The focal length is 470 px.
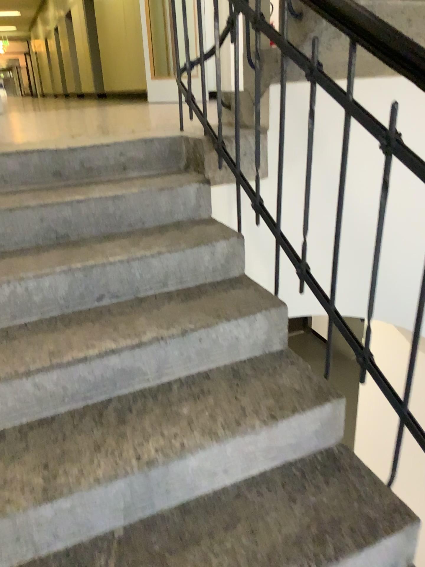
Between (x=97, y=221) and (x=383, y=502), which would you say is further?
(x=97, y=221)

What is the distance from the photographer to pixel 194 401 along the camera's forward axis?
1327mm

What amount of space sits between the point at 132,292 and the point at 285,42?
0.89 meters

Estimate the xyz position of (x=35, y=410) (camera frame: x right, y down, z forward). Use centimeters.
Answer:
(-47, 35, 125)

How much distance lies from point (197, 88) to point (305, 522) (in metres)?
1.65

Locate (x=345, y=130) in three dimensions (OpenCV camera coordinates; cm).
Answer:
(36, -39, 125)

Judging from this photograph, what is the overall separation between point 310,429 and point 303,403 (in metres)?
0.07

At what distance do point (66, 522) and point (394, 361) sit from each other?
3351mm

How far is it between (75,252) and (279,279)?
103cm

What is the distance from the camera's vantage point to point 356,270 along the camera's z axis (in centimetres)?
254

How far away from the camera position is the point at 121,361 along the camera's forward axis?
132 centimetres

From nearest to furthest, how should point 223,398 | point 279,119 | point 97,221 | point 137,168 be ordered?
point 223,398
point 97,221
point 279,119
point 137,168

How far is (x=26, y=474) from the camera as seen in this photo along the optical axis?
3.57 feet

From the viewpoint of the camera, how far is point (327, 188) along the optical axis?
219cm

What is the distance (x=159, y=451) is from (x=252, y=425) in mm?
250

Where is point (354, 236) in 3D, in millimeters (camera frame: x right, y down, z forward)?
(734, -207, 2414)

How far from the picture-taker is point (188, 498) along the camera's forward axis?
1.18m

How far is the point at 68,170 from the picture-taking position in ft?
6.35

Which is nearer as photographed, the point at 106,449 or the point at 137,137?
the point at 106,449

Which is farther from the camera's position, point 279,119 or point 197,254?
point 279,119

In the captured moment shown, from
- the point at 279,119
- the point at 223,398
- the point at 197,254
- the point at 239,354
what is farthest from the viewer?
the point at 279,119

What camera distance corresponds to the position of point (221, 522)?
1126 mm

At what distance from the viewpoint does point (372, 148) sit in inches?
89.7
